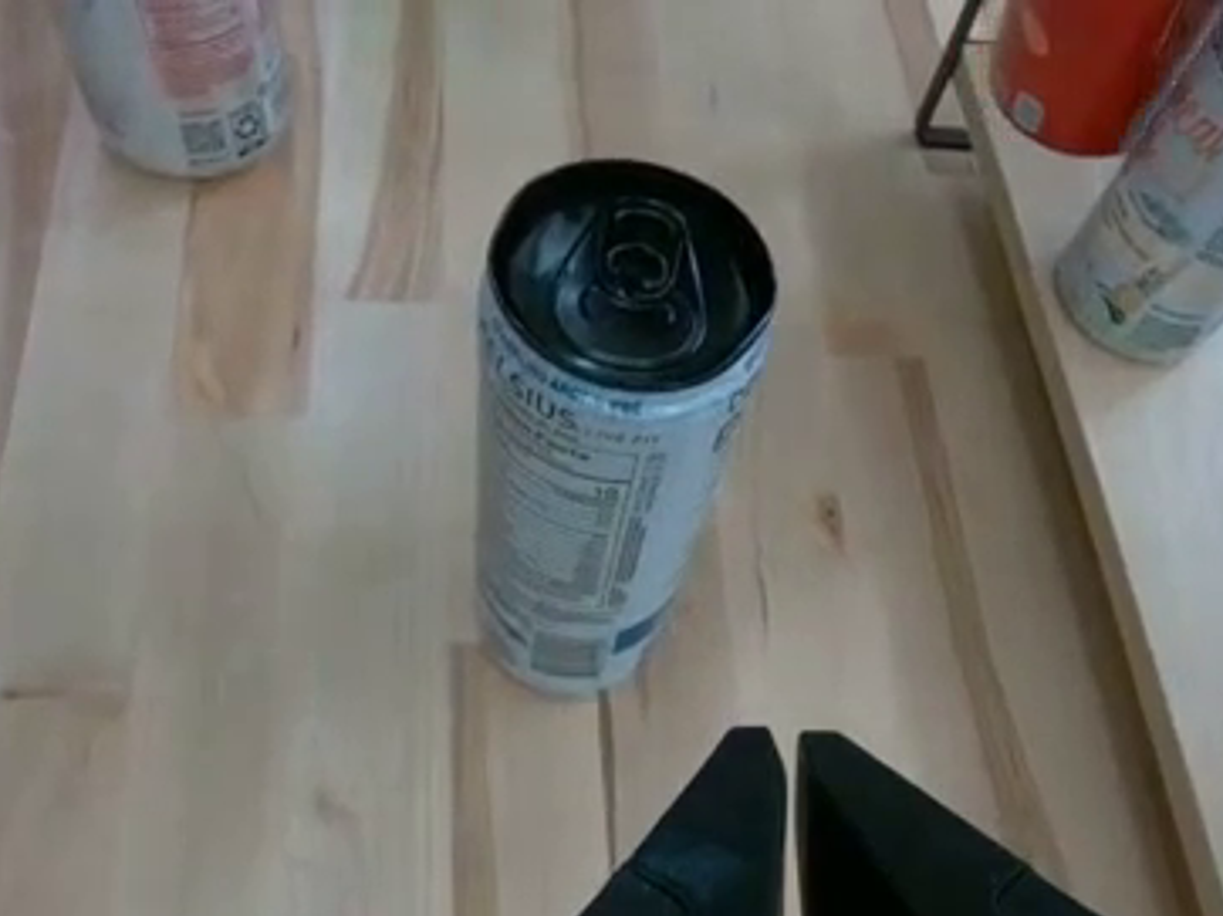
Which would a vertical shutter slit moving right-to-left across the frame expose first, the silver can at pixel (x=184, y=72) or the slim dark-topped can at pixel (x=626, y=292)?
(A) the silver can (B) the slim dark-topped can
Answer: B
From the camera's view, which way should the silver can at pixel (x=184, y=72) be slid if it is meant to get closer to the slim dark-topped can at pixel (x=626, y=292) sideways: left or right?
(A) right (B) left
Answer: A
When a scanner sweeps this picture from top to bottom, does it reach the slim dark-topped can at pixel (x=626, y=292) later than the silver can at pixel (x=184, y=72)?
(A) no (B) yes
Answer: B
